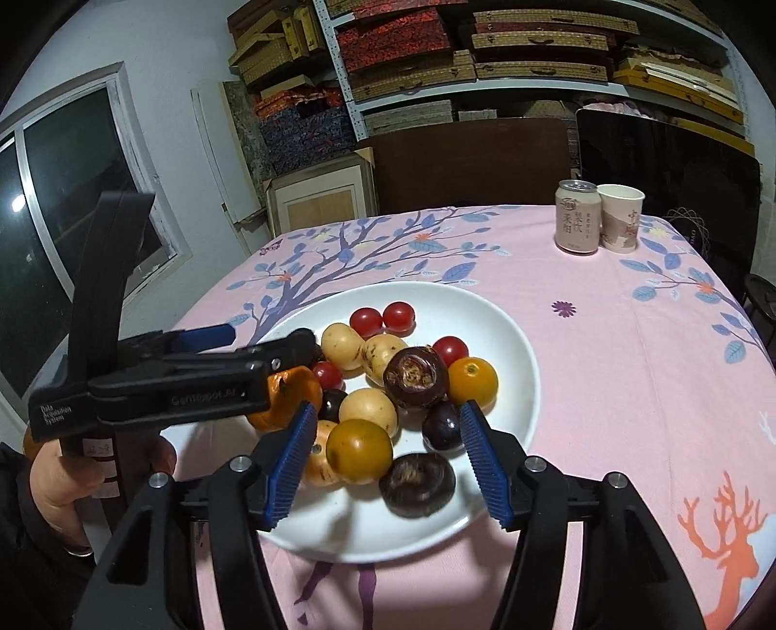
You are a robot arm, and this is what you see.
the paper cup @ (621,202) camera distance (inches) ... 10.5
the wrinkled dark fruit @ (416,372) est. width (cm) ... 4.1
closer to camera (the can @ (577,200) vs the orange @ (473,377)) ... orange
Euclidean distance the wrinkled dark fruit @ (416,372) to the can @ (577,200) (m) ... 0.304
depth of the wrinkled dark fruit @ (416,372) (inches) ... 7.2
